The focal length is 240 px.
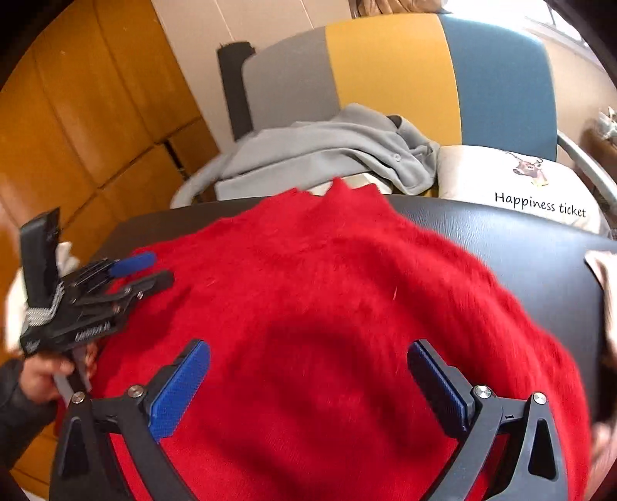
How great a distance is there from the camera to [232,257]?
0.252 m

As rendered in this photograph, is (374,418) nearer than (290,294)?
Yes

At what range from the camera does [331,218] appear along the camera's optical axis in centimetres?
24.2

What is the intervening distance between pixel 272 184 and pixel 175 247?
0.323 metres

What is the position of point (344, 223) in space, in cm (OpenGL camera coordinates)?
(3.7, 4.6, -23.0)

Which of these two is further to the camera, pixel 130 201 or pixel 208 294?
pixel 130 201

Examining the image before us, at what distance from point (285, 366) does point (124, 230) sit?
73.9 centimetres

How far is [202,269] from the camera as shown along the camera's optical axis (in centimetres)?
25.3

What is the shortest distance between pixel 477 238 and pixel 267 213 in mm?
244

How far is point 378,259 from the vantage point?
18.6cm

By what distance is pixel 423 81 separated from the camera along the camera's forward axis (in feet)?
1.500

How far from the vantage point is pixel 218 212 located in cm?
38.9

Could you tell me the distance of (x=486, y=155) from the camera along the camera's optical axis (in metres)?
0.403

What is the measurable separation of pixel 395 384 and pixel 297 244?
157mm

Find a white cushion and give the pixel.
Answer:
(513, 185)

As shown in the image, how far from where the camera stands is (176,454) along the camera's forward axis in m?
0.113

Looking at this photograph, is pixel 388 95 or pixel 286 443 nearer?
pixel 286 443

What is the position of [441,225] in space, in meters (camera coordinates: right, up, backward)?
(0.143, 0.048, -0.222)
